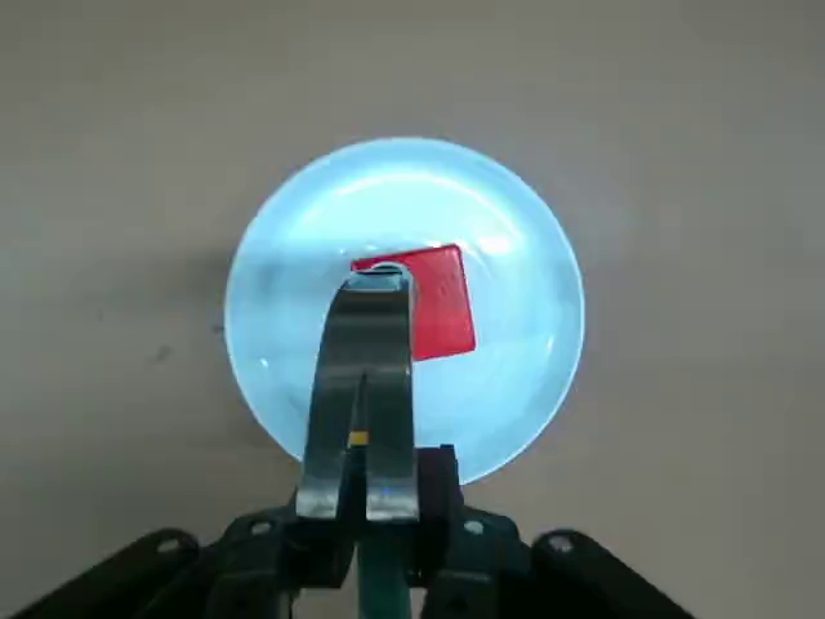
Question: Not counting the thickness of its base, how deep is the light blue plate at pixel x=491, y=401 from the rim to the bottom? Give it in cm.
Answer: 1.5 cm

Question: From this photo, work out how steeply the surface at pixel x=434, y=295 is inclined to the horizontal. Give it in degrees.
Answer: 4 deg

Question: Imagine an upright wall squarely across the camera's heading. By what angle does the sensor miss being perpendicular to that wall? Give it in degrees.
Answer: 6 deg

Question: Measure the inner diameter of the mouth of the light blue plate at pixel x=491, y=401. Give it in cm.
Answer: 17.9 cm

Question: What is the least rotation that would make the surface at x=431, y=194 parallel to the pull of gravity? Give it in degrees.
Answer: 86 deg

